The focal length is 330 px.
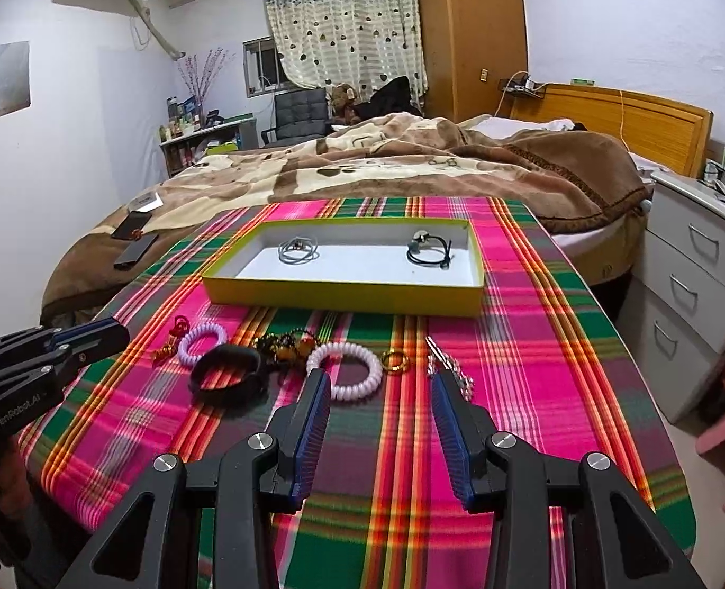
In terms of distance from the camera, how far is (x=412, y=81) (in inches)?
89.87

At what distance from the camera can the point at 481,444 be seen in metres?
0.07

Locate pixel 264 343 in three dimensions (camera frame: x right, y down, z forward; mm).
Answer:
(-80, 40, 255)

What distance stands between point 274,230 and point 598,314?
40.5cm

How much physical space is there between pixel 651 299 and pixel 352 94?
8.070ft

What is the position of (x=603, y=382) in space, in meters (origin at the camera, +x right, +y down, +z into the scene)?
(0.182, 0.067, 0.191)

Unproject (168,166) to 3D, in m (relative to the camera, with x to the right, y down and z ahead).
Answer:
(-1.604, -1.046, 2.184)

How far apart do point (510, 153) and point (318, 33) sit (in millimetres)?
2199

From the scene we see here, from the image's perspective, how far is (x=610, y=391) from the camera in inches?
7.17

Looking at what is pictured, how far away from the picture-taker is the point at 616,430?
0.509ft

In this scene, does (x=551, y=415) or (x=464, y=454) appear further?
(x=551, y=415)

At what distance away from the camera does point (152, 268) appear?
429mm

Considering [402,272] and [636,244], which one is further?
[636,244]

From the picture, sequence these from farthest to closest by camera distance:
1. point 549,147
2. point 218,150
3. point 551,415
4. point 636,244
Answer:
point 218,150 > point 549,147 > point 636,244 > point 551,415

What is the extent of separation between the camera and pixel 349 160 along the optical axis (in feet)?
3.77

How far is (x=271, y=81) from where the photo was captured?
2.30m

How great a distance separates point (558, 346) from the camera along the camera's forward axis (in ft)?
0.76

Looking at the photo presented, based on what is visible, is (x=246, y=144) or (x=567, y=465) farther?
(x=246, y=144)

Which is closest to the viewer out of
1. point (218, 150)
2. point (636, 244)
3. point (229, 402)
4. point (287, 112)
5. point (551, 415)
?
point (551, 415)

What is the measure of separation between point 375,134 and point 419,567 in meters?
1.55

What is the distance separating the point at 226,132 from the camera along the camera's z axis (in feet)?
7.28

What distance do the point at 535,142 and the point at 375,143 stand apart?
68.6 cm

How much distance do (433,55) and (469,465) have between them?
266.9 cm
